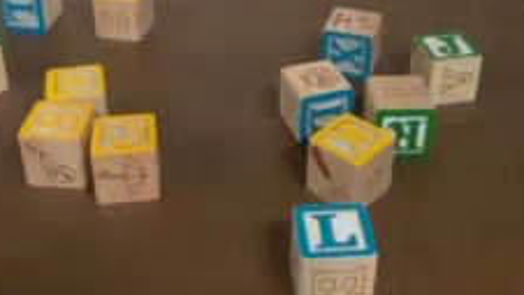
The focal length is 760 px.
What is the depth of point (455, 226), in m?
0.348
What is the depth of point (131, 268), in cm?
32.7
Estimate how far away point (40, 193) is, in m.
0.370
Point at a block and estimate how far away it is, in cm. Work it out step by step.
Pixel: (332, 240)
Opposite edges: (290, 257), (376, 257)
Size in the image = 376 − 290 = 86 px
Real size ≈ 3.3 cm
Distance = focal length × real size ÷ size in the image = 760 × 3.3 ÷ 86 = 29.2 cm
